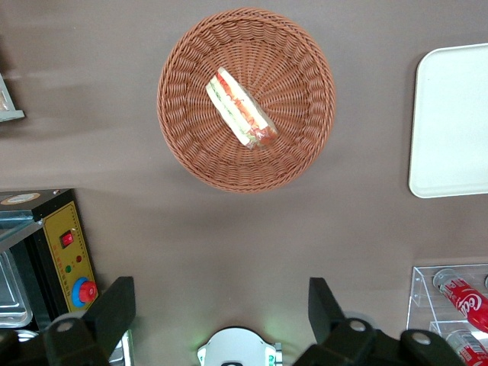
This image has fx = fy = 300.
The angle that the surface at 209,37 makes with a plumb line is 30°.
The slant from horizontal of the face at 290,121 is 2°.
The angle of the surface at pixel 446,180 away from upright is 90°.
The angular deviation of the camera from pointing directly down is 18°.
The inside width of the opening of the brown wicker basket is 274 millimeters.
